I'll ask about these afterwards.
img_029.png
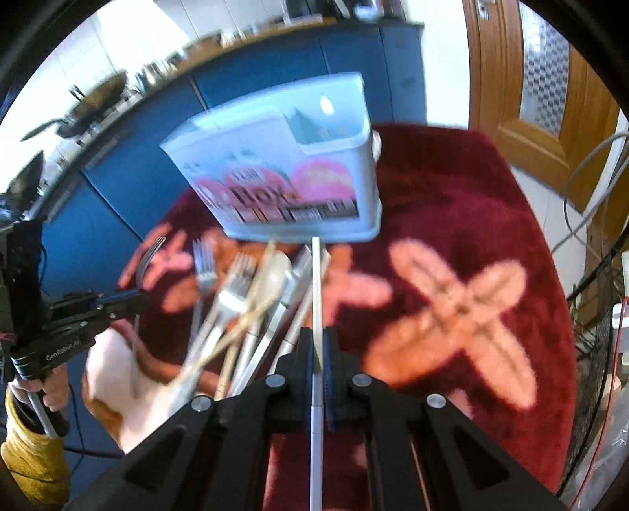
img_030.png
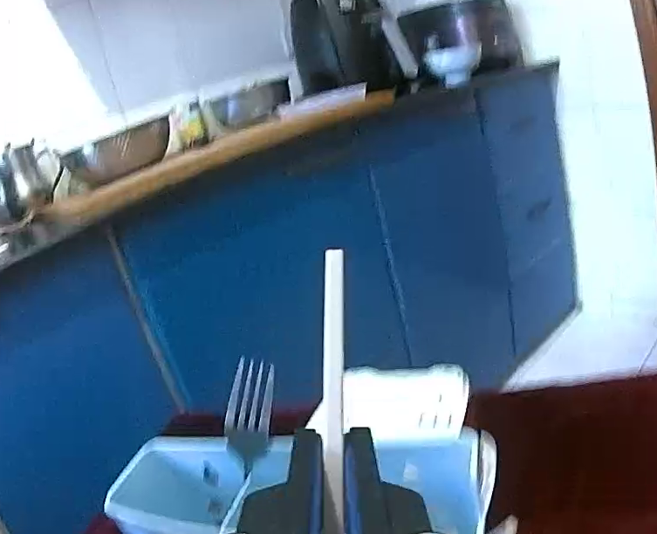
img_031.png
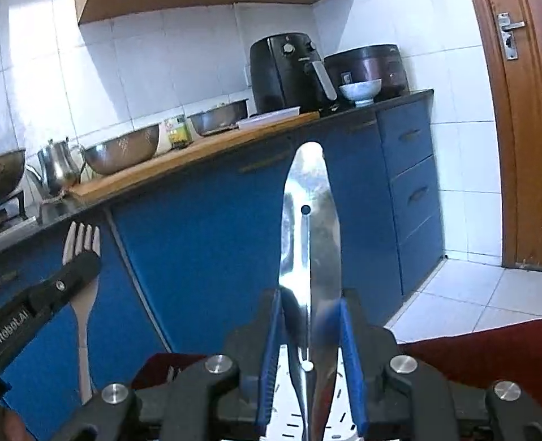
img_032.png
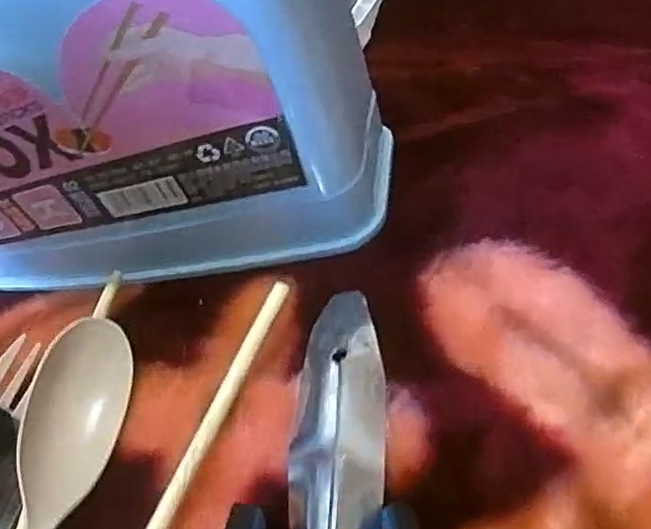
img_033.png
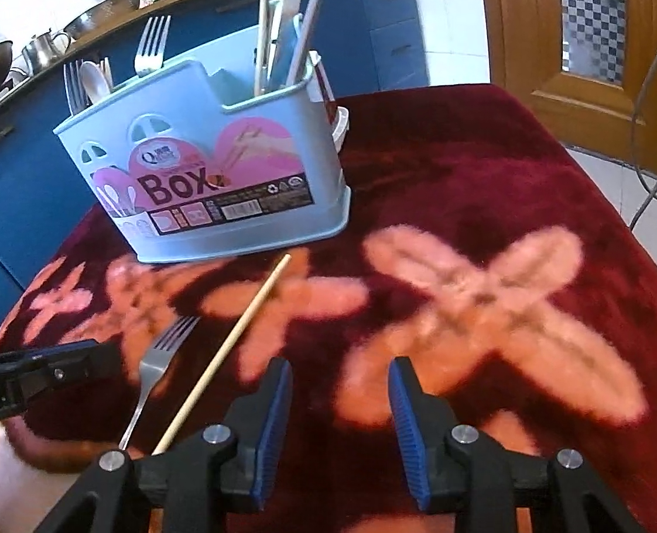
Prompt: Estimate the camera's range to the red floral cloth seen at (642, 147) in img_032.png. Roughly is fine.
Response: 7 in

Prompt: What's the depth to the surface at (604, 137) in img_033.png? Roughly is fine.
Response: 41 in

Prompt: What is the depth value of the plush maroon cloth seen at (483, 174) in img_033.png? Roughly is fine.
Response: 10 in

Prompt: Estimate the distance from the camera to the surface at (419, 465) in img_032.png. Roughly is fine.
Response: 5 in

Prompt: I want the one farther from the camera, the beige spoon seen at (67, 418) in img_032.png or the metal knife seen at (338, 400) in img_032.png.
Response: the beige spoon

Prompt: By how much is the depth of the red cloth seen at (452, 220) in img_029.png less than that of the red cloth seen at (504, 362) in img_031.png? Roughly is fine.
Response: 3 in

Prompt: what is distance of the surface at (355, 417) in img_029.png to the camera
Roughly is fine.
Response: 3 in

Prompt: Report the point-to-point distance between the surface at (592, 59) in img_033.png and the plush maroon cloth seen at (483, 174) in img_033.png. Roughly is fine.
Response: 50 in

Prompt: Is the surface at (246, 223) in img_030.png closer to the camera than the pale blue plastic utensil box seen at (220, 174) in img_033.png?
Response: no

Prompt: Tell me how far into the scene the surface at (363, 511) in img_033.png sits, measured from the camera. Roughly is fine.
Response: 4 in

